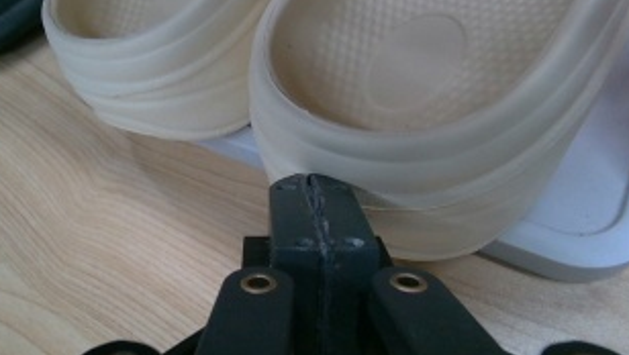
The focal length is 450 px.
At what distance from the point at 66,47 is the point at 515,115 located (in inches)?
5.00

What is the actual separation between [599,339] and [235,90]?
128mm

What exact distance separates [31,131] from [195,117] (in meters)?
0.112

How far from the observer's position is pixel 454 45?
13.1 centimetres

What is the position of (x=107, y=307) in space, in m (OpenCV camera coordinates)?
(-0.075, 0.047, 0.152)

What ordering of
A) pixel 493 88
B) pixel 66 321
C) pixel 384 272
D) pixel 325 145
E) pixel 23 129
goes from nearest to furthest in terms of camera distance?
pixel 384 272, pixel 325 145, pixel 493 88, pixel 66 321, pixel 23 129

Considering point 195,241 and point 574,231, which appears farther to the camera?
point 195,241

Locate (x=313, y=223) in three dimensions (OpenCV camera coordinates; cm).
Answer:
(0.0, 0.8, 8.1)

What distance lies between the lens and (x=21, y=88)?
221 mm

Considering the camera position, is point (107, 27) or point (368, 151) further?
point (107, 27)

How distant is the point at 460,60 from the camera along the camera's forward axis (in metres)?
0.128

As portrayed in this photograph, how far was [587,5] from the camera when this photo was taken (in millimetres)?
99

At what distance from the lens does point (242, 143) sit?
0.165 meters

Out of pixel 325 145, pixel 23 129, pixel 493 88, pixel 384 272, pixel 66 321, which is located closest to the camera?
pixel 384 272

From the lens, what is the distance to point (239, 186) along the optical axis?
0.554 ft

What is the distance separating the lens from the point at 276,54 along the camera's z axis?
0.113 meters

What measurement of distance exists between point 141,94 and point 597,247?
139mm

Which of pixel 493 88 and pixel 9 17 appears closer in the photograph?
pixel 493 88

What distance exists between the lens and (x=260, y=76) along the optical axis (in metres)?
0.107

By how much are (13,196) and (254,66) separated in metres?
0.146

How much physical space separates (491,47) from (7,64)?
246 mm

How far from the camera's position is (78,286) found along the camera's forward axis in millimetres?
158

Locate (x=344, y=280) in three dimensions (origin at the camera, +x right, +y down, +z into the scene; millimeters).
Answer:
(5, 17, 76)
